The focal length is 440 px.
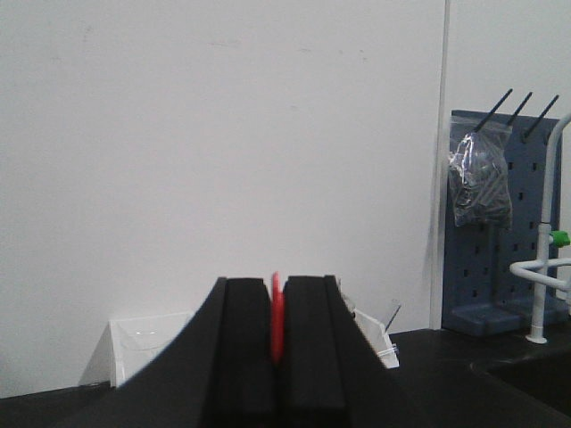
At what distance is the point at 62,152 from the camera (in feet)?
2.481

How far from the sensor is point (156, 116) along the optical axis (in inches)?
32.06

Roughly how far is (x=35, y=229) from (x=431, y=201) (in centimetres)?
87.1

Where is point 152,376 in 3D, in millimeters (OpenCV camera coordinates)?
(-21, 31, 76)

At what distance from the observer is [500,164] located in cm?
108.0

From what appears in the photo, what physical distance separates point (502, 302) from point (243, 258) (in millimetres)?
752

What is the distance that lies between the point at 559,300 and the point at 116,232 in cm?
117.4

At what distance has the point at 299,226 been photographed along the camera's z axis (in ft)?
3.129

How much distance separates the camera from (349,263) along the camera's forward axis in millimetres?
1017

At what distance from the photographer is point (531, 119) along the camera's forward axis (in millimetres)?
1172

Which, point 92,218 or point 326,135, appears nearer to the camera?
point 92,218

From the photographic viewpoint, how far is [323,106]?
952 mm

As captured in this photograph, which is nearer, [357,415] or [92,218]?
[357,415]

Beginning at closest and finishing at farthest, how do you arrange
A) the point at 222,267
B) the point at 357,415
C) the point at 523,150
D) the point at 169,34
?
the point at 357,415 < the point at 169,34 < the point at 222,267 < the point at 523,150

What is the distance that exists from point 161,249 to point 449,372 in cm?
62.1

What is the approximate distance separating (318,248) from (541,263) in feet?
1.729

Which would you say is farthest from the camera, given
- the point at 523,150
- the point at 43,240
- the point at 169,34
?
the point at 523,150

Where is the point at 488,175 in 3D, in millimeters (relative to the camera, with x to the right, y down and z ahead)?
(515, -49, 1061)

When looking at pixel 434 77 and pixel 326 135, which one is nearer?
pixel 326 135

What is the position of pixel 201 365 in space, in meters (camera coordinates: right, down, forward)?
(-0.013, 0.031, 0.080)

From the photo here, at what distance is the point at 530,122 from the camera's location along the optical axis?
117.1 centimetres

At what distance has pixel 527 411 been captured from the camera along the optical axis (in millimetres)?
742

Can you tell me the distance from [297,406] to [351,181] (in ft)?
3.089
